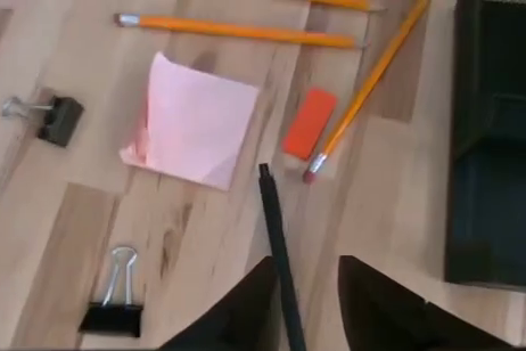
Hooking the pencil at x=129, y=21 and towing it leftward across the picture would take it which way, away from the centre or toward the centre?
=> away from the centre
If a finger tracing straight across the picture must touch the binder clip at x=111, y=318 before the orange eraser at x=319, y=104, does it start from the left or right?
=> left
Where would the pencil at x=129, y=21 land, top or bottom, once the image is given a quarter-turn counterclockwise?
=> bottom
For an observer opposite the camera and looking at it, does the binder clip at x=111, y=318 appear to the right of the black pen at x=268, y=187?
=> yes
